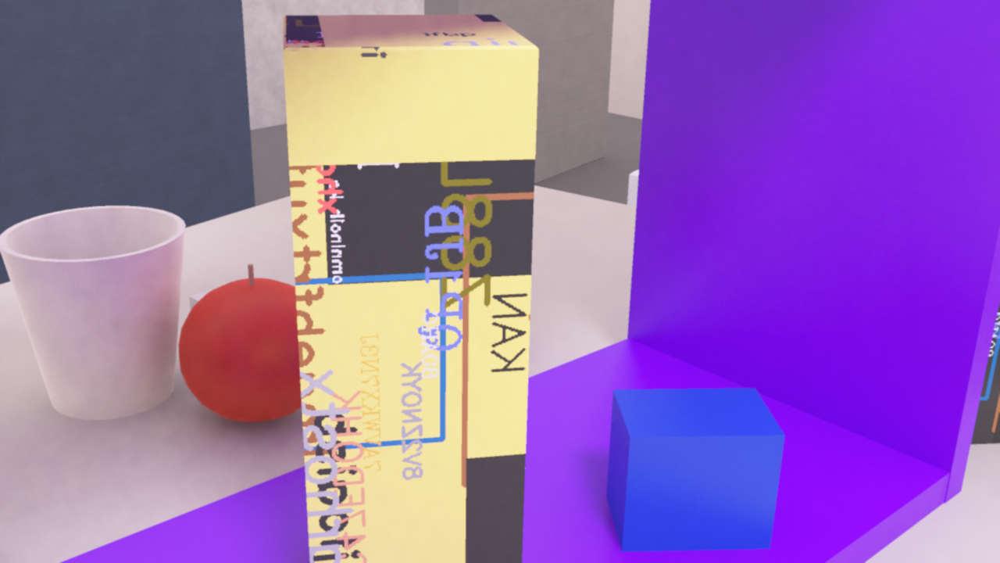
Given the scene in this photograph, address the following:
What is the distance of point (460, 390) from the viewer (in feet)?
1.011

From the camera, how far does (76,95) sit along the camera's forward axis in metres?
2.177

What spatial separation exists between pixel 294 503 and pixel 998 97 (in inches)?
12.25

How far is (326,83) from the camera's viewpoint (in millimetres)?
270

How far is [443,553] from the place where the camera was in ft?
1.073

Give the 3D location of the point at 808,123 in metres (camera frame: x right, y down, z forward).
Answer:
(0.134, -0.068, 0.464)

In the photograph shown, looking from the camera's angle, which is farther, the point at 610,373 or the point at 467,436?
the point at 610,373

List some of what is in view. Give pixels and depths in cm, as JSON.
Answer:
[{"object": "block", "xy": [693, 469], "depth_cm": 38.4}, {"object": "box", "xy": [412, 281], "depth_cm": 29.3}]

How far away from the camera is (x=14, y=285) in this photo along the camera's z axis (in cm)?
49.0

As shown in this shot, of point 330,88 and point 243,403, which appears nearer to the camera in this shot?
point 330,88

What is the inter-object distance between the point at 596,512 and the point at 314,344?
169 millimetres

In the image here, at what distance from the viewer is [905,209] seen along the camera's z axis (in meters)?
0.439

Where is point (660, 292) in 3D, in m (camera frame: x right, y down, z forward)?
(0.083, 0.006, 0.551)

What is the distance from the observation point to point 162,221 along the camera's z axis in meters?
0.537

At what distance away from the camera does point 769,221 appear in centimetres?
49.1

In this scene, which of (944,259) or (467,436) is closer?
(467,436)

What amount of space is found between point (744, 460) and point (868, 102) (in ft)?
0.533

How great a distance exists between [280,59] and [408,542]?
4.064 metres
